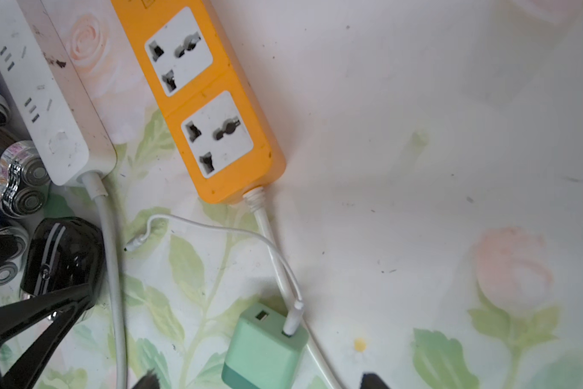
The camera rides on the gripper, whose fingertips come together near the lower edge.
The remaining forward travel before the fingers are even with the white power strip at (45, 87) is fifteen centimetres.
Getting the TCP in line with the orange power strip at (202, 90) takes three centimetres left and eight centimetres up.
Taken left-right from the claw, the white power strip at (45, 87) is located fifteen centimetres left.
